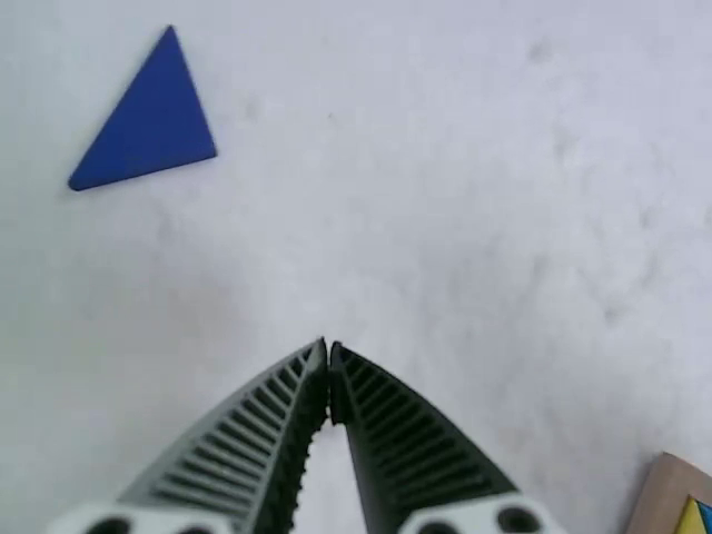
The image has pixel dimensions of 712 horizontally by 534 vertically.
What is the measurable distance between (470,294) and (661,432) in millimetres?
84

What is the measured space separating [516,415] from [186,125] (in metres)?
0.149

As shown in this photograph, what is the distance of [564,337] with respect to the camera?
0.593 feet

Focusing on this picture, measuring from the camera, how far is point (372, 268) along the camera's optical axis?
17.5 centimetres

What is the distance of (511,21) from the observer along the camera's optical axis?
7.82 inches

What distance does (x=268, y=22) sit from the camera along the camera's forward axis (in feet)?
0.606

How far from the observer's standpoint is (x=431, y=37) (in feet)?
0.633

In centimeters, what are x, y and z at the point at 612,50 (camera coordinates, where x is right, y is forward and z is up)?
(10.3, 20.3, 8.7)

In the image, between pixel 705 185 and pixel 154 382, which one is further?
pixel 705 185

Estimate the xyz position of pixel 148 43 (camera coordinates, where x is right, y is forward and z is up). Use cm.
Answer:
(-7.3, 17.7, 7.9)

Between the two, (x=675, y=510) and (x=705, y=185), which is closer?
(x=675, y=510)

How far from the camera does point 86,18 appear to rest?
175 mm

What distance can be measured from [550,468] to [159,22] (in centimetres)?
20.7

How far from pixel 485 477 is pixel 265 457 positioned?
0.125 feet

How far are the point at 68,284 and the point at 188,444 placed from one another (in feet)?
0.319

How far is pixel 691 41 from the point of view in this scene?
0.209 meters

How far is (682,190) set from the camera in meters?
0.197

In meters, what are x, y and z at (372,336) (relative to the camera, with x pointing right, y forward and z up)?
(0.005, 0.171, -0.023)

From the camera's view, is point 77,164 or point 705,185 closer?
point 77,164

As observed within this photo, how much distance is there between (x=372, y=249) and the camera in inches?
6.94

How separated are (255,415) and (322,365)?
0.025m
